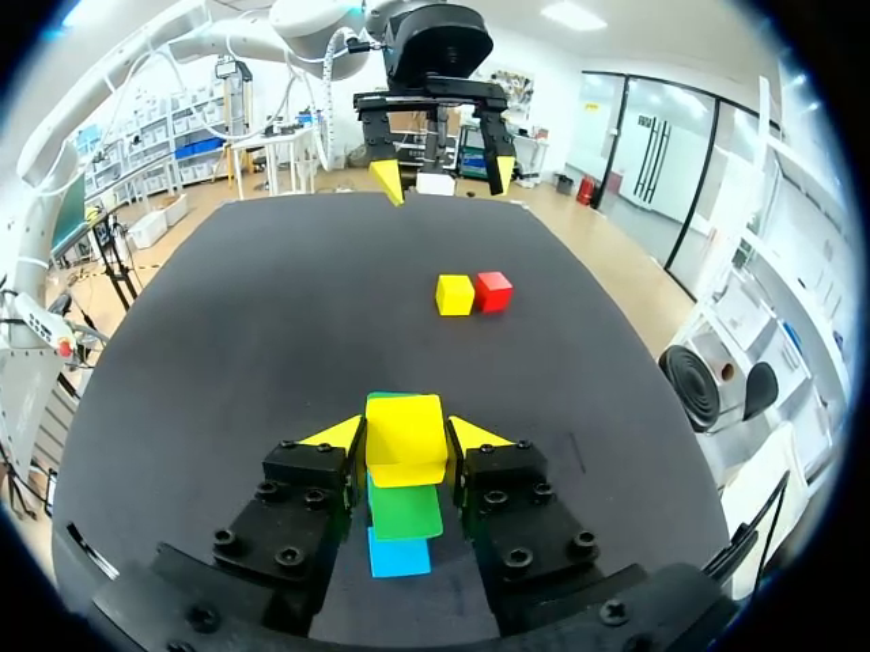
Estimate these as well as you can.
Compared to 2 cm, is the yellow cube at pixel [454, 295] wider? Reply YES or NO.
YES
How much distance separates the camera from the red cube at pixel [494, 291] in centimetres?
From the lens, the red cube at pixel [494, 291] is about 28.6 cm away.
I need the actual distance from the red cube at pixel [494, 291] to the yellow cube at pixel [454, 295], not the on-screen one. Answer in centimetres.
The red cube at pixel [494, 291] and the yellow cube at pixel [454, 295] are 4.3 cm apart.
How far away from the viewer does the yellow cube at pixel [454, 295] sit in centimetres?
Along the camera's viewing axis, the yellow cube at pixel [454, 295] is 27.8 cm out.
